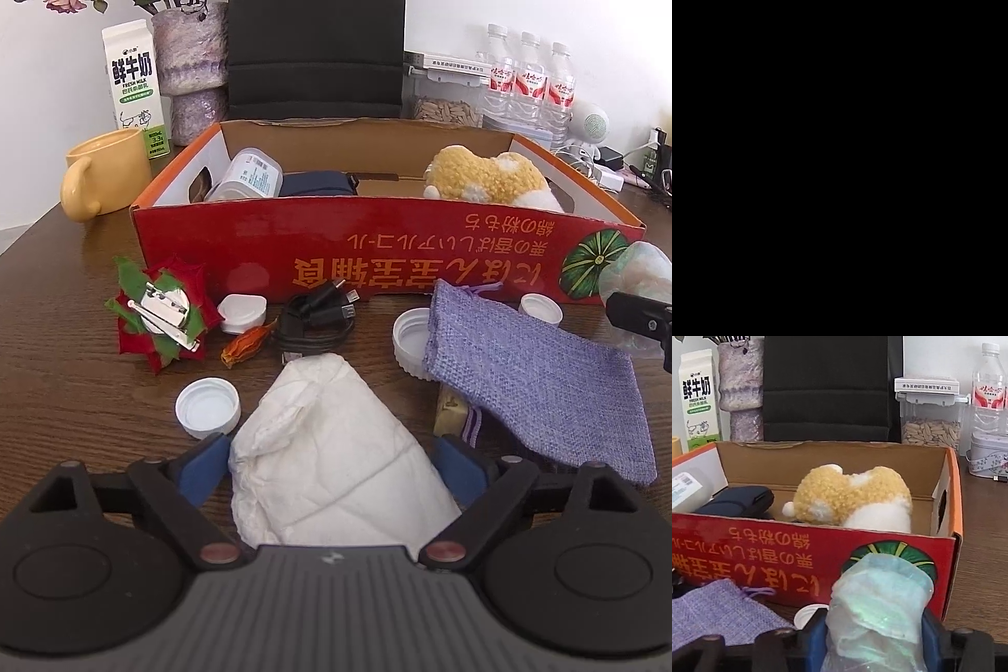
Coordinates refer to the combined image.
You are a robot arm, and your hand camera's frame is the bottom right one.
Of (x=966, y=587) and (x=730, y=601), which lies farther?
(x=966, y=587)

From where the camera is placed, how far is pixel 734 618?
0.640 ft

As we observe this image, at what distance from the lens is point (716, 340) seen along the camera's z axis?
0.621m

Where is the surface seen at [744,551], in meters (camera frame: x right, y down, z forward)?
(-0.065, 0.031, 0.220)

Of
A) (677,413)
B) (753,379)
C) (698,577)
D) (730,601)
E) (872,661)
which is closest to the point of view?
(872,661)

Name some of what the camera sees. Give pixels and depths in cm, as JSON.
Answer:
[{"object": "black paper bag", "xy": [831, 361], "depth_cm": 55.0}]

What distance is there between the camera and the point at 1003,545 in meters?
0.303

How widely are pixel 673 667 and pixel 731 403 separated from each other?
0.644m

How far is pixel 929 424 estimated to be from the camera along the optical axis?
519 millimetres

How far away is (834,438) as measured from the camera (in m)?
0.596

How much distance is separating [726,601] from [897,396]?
42.2 centimetres

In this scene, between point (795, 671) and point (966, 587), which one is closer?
point (795, 671)

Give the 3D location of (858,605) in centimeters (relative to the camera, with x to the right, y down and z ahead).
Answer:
(0.7, 3.8, 12.0)

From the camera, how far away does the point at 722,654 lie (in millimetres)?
82

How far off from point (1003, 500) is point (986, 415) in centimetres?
20.7

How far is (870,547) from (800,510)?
4.29 inches

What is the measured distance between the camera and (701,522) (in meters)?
0.220

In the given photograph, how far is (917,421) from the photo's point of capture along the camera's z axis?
20.75 inches
